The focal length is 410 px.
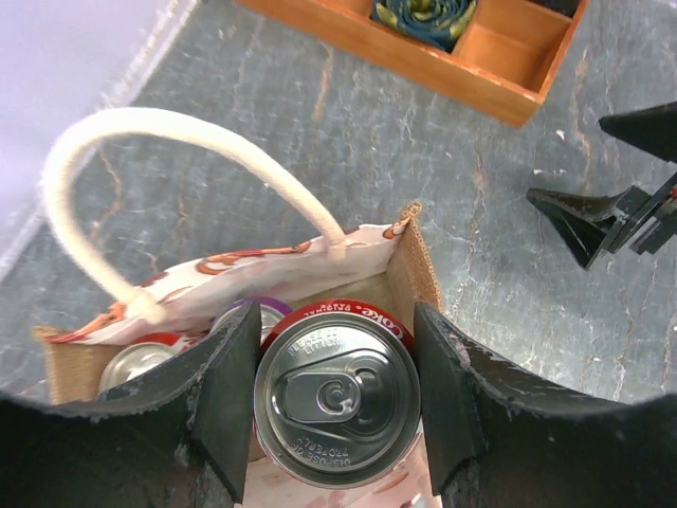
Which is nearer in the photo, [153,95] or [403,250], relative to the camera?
[403,250]

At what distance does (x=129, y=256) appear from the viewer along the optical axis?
37.1 centimetres

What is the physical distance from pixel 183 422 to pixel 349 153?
0.345 metres

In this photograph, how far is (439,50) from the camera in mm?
362

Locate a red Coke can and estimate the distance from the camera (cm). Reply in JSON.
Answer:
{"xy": [336, 395], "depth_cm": 12.4}

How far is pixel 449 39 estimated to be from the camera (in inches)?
14.10

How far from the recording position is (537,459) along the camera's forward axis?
0.178 feet

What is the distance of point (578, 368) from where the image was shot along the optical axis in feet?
1.168

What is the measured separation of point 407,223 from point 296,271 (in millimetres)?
101

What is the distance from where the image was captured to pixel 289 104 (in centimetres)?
40.2

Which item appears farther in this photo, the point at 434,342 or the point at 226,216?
the point at 226,216

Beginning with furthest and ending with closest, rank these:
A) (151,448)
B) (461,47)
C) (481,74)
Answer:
(461,47)
(481,74)
(151,448)

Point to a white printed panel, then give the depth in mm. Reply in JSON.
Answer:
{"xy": [244, 277], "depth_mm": 269}

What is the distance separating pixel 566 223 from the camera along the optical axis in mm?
321

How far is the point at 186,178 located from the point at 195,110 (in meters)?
0.070

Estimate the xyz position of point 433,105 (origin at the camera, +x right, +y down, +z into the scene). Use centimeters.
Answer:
(8.6, -14.5, 40.3)

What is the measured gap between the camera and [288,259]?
25.2 centimetres

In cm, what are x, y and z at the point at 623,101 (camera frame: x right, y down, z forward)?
(27.7, -15.1, 40.6)

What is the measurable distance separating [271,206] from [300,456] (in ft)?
0.935

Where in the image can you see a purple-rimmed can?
(272, 314)
